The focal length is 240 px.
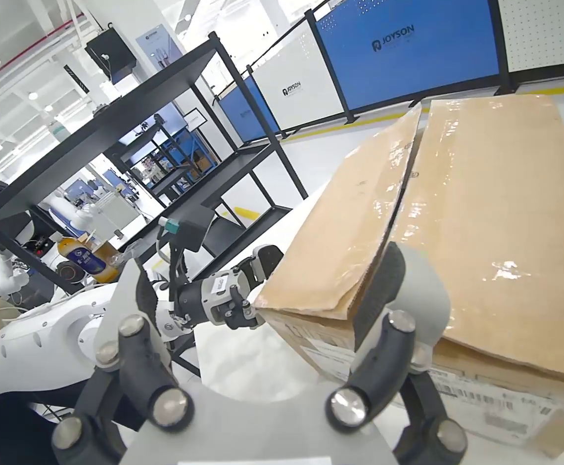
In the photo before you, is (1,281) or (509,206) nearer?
(509,206)

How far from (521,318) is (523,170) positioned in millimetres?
130

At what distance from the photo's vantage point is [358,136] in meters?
2.379

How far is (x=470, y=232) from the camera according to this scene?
0.589ft

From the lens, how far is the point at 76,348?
281 millimetres

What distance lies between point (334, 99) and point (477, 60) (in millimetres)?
1344

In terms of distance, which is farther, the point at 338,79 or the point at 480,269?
the point at 338,79

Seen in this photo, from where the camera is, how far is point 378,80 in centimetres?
229.2

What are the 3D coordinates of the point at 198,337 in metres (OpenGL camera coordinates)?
(-0.180, -0.227, -0.495)

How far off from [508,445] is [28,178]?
915 mm

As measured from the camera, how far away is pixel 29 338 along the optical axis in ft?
0.848

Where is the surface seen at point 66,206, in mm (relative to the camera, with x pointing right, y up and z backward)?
(-1095, 125, -1121)

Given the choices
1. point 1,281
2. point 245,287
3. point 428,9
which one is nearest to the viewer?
point 245,287

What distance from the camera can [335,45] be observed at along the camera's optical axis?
7.391ft

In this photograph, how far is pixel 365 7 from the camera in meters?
1.861

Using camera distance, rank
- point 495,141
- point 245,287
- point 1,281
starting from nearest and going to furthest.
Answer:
1. point 495,141
2. point 245,287
3. point 1,281

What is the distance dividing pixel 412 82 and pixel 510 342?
104.52 inches

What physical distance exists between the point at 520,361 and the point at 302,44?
3.028 meters

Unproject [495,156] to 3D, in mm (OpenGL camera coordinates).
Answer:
(191, 67, -213)

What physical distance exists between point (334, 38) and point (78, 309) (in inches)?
110.89

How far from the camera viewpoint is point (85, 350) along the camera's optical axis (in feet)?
0.905

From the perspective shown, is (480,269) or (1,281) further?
(1,281)

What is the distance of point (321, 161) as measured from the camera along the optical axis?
239.7cm
